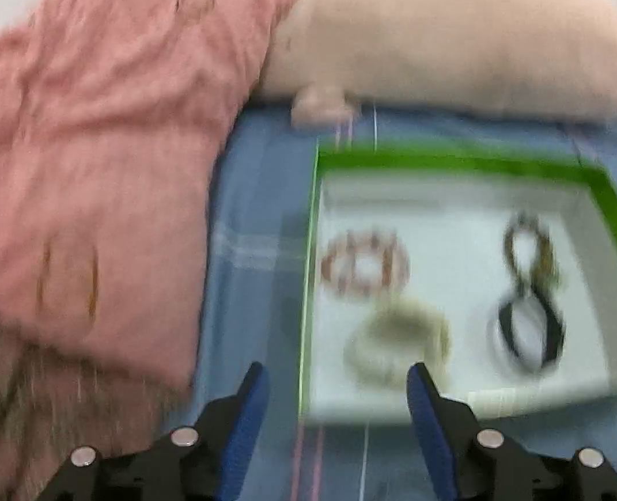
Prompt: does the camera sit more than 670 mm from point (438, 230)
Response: no

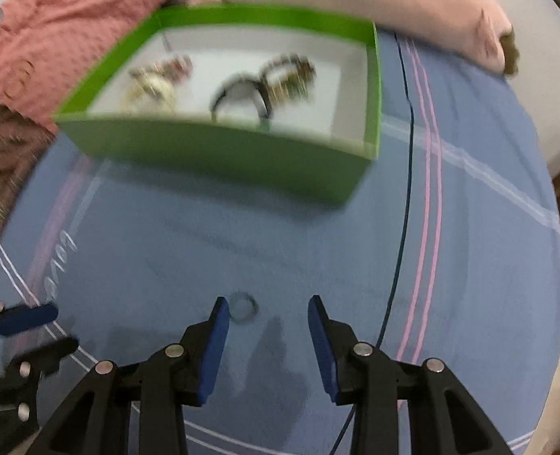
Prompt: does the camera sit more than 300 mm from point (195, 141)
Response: no

